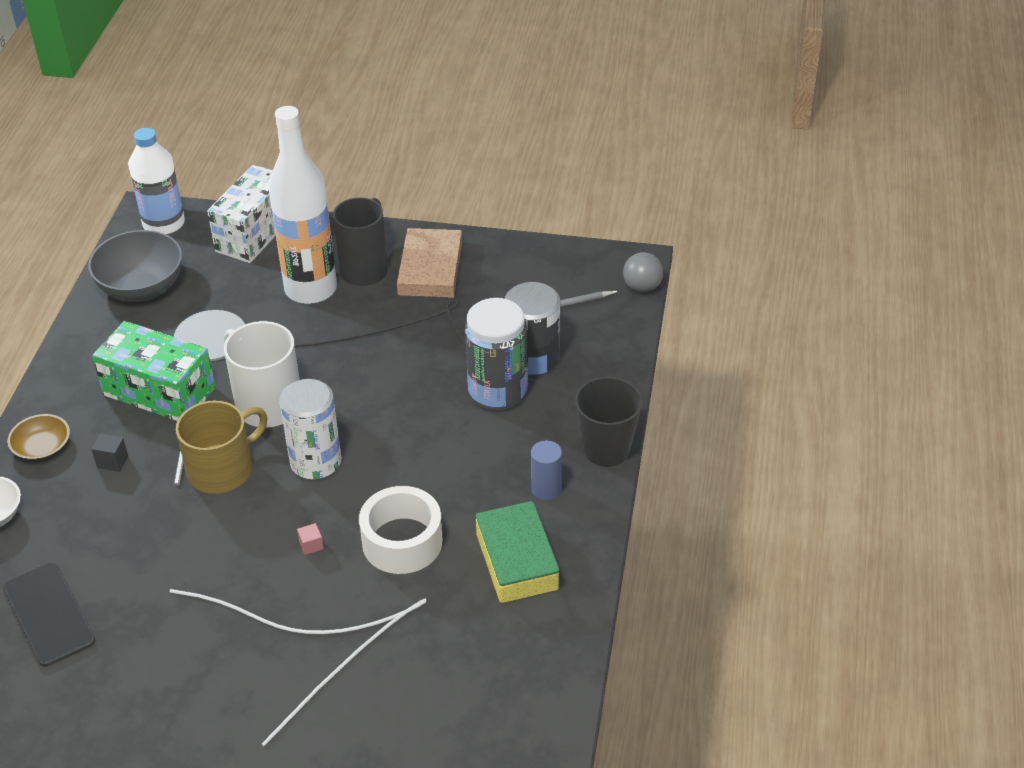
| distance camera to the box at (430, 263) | 2.3 meters |
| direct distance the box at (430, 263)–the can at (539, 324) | 0.3 meters |
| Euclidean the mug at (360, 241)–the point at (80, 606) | 0.6 meters |
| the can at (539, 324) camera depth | 2.1 meters |
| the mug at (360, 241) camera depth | 2.2 meters |
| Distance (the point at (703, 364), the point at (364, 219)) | 1.1 meters |
